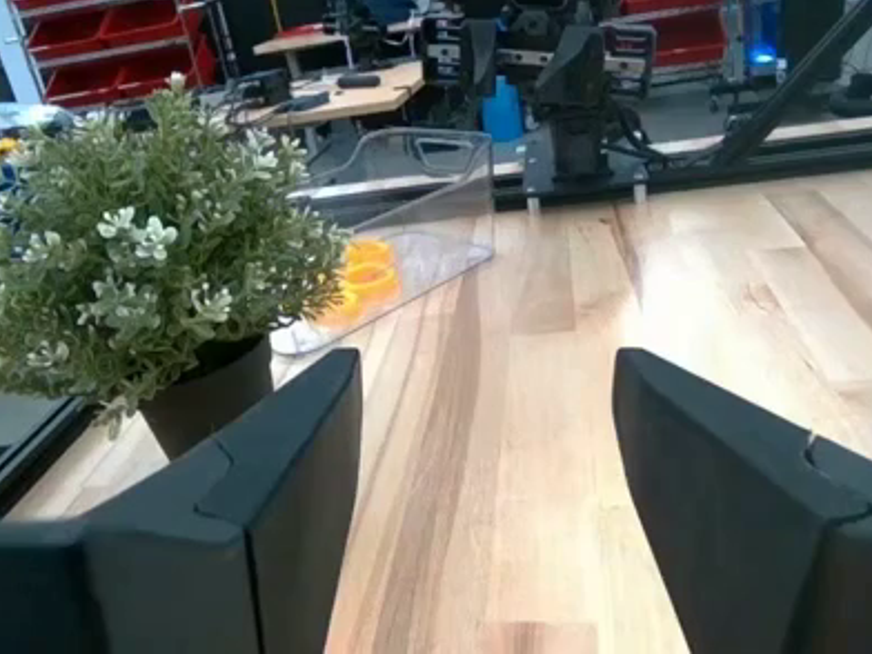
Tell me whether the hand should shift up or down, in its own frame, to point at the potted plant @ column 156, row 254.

down

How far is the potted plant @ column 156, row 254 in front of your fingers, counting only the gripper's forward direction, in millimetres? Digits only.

195

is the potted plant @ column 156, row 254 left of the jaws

Yes

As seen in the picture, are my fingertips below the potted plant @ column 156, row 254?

Yes

